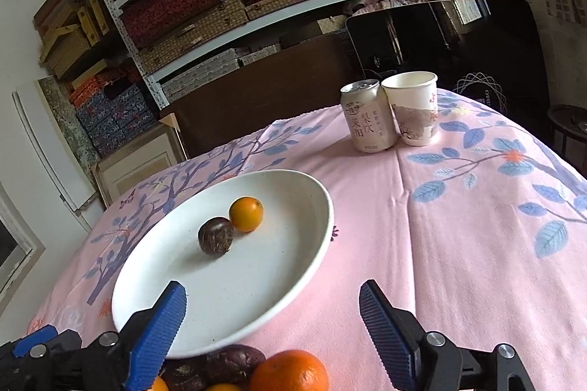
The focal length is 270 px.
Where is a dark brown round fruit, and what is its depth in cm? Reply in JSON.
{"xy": [217, 231], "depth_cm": 27.8}
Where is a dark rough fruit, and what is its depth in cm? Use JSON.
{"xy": [233, 363], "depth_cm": 14.7}
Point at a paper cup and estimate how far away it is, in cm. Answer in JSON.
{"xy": [410, 92], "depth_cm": 25.8}
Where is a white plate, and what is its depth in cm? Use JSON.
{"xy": [236, 291], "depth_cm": 23.7}
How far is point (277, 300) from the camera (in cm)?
20.6
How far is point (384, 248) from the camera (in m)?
0.21
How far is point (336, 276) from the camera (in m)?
0.21
